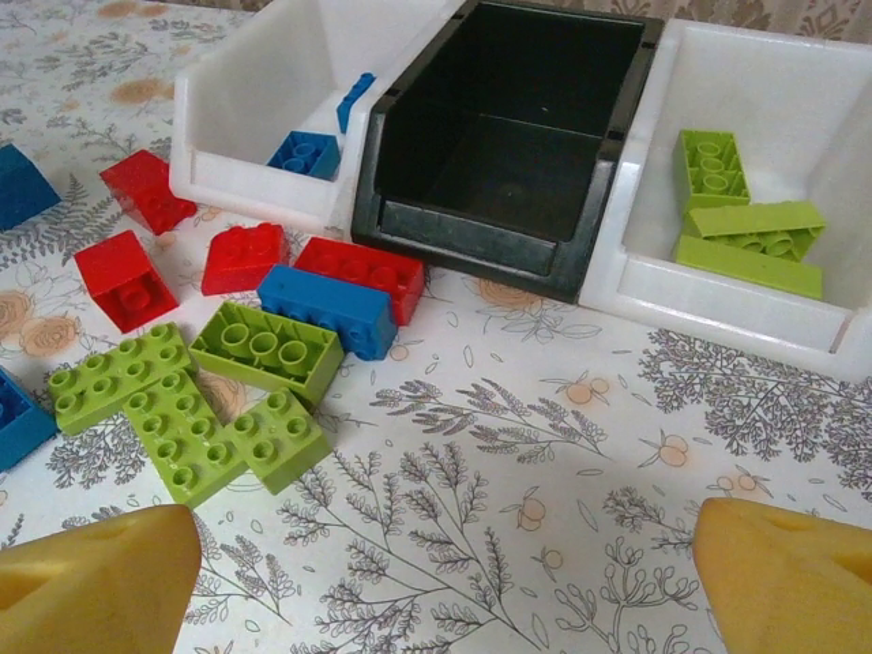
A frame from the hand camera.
**Question:** Say left or right: where is the lime brick seen at (89, 391) relative to the gripper in the picture?
**Answer:** left

**Question:** Which lateral direction should the end effector move to get clear of the red lego seen at (126, 285)?
**Answer:** right

**Question:** Hey, if I nudge the gripper 8.6 cm forward, are the fingertips going to end up past the lime brick seen at (89, 391)?
**Answer:** no

**Question:** Toward the red lego seen at (126, 285) in the image: is the lime brick seen at (89, 391) moved up or down?
**Answer:** up

